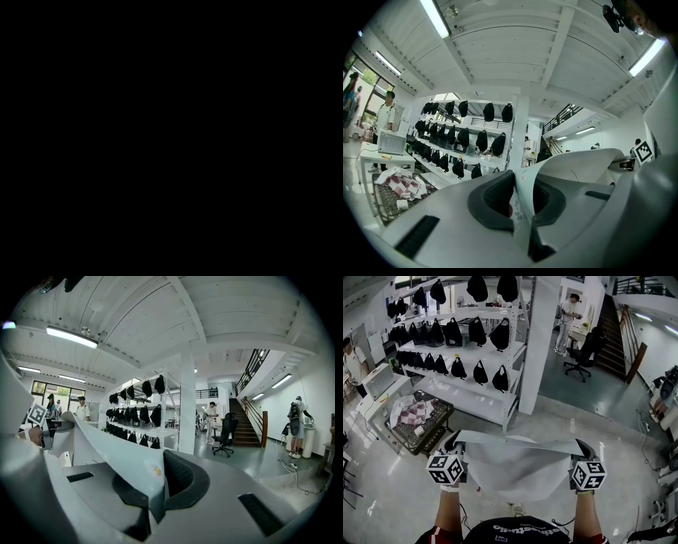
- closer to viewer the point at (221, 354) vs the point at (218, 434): The point at (218, 434)
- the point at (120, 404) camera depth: 5.05 meters
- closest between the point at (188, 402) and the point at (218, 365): The point at (188, 402)
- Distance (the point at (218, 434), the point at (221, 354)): 5.42 meters
